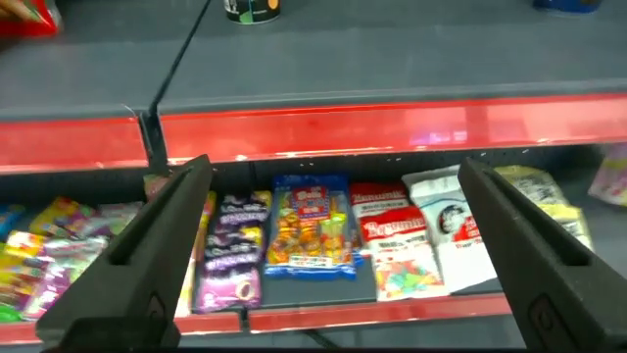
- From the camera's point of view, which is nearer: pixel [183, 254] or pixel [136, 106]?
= pixel [183, 254]
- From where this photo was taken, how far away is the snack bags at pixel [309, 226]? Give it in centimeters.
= 61.2
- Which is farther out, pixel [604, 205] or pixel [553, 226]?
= pixel [604, 205]
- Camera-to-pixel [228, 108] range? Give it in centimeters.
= 24.9
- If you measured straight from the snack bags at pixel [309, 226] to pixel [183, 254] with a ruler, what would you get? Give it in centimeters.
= 52.0
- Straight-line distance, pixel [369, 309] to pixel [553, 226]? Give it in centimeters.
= 50.2
